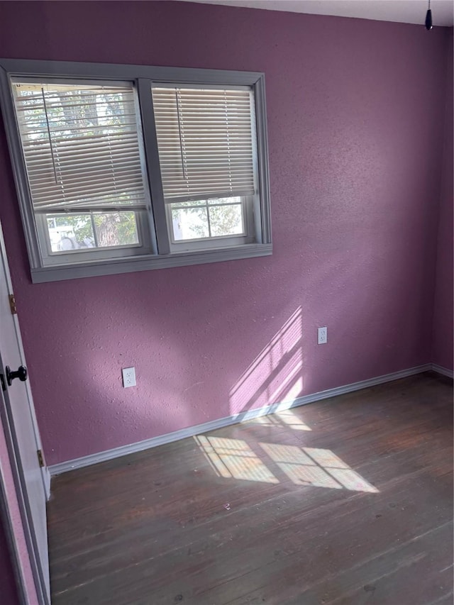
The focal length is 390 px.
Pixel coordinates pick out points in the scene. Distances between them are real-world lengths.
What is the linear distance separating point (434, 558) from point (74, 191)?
2280 millimetres

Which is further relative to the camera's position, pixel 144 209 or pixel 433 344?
pixel 433 344

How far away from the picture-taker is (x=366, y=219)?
8.76 feet

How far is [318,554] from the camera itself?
1584mm

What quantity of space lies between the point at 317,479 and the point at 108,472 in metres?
1.13

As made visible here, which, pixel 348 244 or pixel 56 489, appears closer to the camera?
pixel 56 489

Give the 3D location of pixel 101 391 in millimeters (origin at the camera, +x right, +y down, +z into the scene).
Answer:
(-697, 494, 2182)

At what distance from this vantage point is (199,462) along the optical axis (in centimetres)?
220

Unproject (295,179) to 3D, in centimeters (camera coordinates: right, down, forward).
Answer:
(42, -76, 240)

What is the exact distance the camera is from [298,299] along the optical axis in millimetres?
2584

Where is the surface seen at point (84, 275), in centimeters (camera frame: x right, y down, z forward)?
(-74, -14, 202)

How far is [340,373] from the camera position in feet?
9.33

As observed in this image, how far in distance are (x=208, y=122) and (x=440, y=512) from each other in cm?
225

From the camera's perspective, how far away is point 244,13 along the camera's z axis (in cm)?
209

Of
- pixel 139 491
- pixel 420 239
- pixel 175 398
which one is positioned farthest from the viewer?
pixel 420 239

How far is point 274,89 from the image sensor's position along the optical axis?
7.36 ft

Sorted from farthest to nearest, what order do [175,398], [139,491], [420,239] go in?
[420,239], [175,398], [139,491]

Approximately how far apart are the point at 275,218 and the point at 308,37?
40.8 inches

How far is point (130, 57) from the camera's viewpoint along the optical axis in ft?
6.33

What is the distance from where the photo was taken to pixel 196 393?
95.0 inches

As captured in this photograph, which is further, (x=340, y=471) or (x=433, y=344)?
(x=433, y=344)

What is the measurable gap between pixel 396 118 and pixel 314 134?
65 cm

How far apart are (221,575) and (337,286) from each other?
5.97ft
